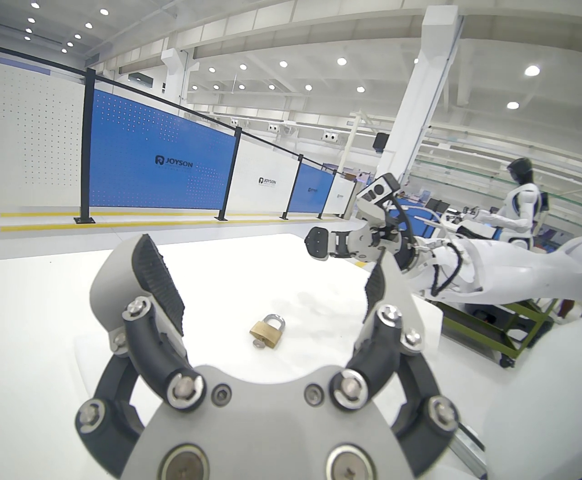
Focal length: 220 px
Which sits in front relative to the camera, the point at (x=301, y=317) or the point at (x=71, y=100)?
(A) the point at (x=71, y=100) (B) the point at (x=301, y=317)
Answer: (B) the point at (x=301, y=317)
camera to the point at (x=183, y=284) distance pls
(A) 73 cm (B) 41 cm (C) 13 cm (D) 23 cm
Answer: (B) 41 cm
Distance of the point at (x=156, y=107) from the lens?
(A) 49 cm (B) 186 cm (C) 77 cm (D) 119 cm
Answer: (B) 186 cm
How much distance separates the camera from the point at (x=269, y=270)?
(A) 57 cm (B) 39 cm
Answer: (A) 57 cm
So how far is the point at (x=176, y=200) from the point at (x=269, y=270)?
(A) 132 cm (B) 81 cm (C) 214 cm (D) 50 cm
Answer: (C) 214 cm
